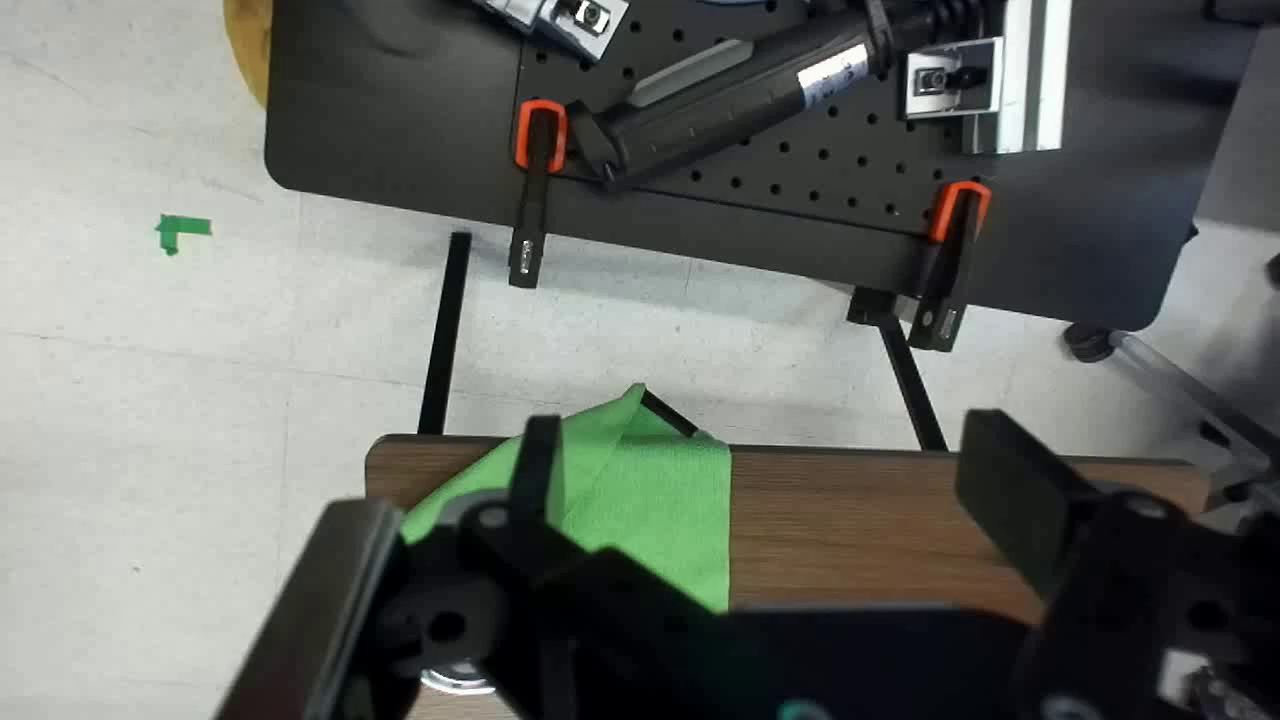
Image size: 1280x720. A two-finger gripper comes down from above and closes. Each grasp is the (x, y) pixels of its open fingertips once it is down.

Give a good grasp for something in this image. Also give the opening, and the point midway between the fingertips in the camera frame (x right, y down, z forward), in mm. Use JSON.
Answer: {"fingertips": [[915, 262], [975, 275]], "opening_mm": 45, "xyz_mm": [208, -64, 502]}

